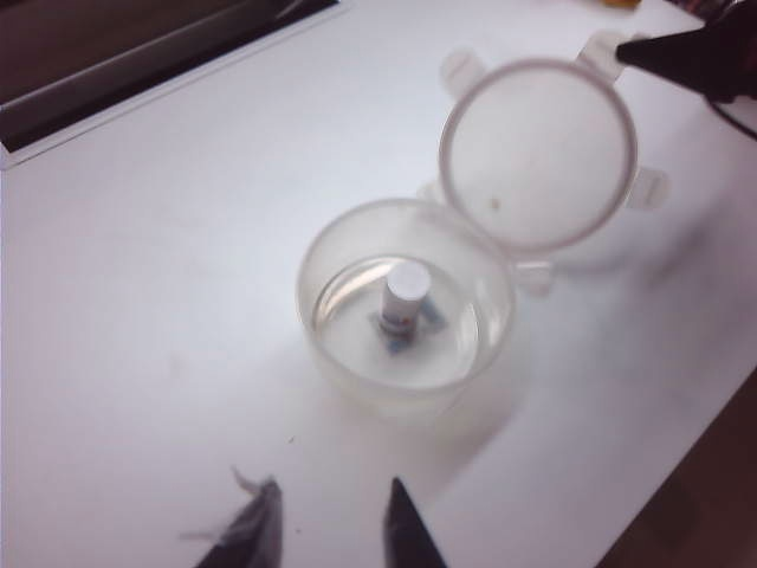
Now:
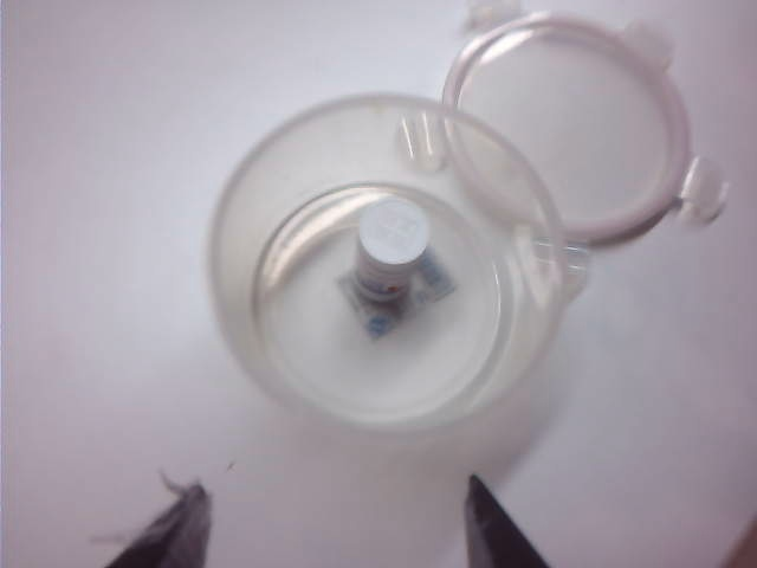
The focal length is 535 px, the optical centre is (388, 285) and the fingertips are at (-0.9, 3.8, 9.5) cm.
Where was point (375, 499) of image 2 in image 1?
[392, 462]
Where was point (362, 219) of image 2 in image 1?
[388, 273]
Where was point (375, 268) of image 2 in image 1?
[396, 303]
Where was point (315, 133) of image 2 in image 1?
[362, 219]
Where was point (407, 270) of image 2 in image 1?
[416, 307]
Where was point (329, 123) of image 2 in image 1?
[371, 214]
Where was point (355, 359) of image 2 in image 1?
[379, 368]
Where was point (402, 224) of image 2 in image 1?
[414, 276]
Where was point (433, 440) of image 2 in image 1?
[432, 424]
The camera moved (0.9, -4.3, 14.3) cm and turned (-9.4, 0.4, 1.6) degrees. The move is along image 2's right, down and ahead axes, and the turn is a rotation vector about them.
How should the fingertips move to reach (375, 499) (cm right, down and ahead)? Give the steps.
Same point in image 1: (392, 462)
Lens distortion: small
Corrected for the turn = (392, 462) rotated by (9.4, -0.4, -1.6) degrees = (392, 369)
Shift in y = 369 − 499 = -130 px
Pixels from centre = 369 − 285 = 84 px
Depth = (focal length × move down − pixels from centre × move ahead) / shift = (535 × (-4.3) − 84 × 14.3) / (-130) = (-2300.5 − 1201.2) / (-130) = -3501.7 / (-130) = 26.9 cm
Right of the camera = (x − centre x) × depth / focal length = (375 − 388) × 26.9 / 535 = -0.7 cm
Down from the camera = (y − centre y) × depth / focal length = (499 − 285) × 26.9 / 535 = 10.8 cm
From the fingertips = (right, down, depth) − fingertips = (-0.7, 10.8, 26.9) − (-0.9, 3.8, 9.5) = (0.2, 7.0, 17.4) cm
Is that point where the fingertips would close? no
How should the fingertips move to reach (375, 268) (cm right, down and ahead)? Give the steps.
Same point in image 1: (396, 303)
Lens distortion: small
Corrected for the turn = (396, 303) rotated by (9.4, -0.4, -1.6) degrees = (392, 215)
Shift in y = 215 − 268 = -53 px
Pixels from centre = 215 − 285 = -70 px
Depth = (focal length × move down − pixels from centre × move ahead) / shift = (535 × (-4.3) − (-70) × 14.3) / (-53) = (-2300.5 − (-1001)) / (-53) = -1299.5 / (-53) = 24.5 cm
Right of the camera = (x − centre x) × depth / focal length = (375 − 388) × 24.5 / 535 = -0.6 cm
Down from the camera = (y − centre y) × depth / focal length = (268 − 285) × 24.5 / 535 = -0.8 cm
From the fingertips = (right, down, depth) − fingertips = (-0.6, -0.8, 24.5) − (-0.9, 3.8, 9.5) = (0.3, -4.6, 15.0) cm
Is that point where the fingertips would close? no
